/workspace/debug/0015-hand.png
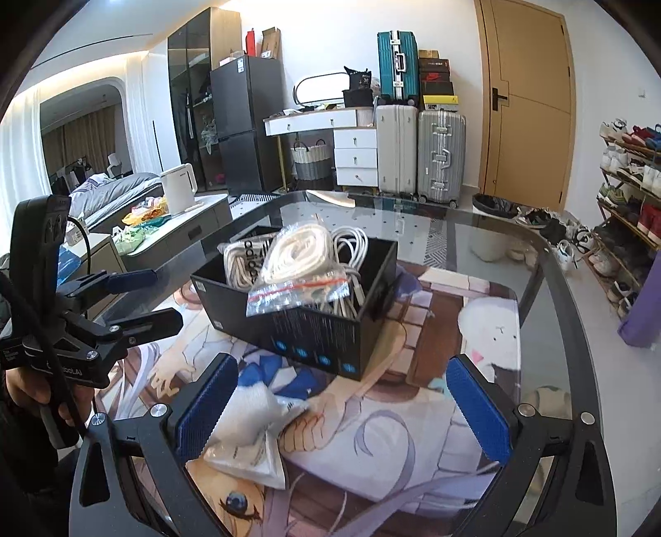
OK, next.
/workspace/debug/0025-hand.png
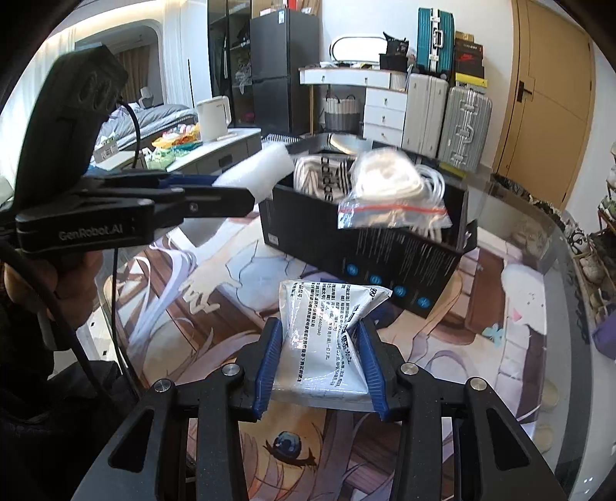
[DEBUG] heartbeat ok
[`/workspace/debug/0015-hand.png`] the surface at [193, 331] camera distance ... 260 mm
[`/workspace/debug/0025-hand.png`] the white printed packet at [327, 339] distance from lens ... 117 mm
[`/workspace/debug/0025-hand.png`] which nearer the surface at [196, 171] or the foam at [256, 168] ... the foam at [256, 168]
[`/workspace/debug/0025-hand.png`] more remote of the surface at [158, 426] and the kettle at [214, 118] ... the kettle at [214, 118]
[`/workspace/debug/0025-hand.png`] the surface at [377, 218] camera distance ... 149 mm
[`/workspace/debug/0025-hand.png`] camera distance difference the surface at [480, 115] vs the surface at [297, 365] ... 1012 mm
